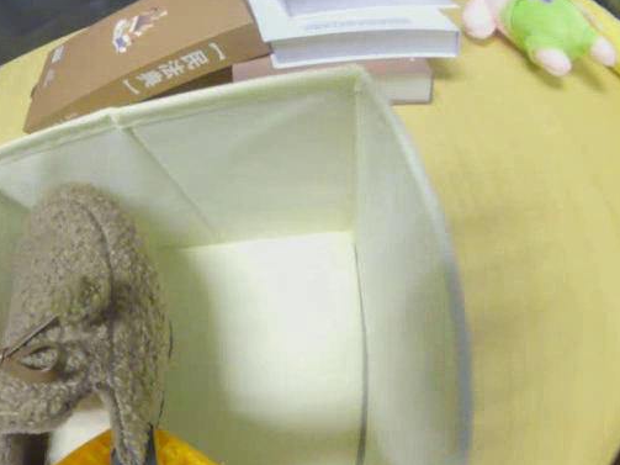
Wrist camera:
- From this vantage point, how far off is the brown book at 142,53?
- Approximately 323 mm.
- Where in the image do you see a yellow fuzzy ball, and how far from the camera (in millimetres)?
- The camera can't see the yellow fuzzy ball from here.
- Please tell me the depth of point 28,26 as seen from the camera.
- Looks like 561 mm.
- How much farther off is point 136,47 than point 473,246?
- About 46 mm further away.
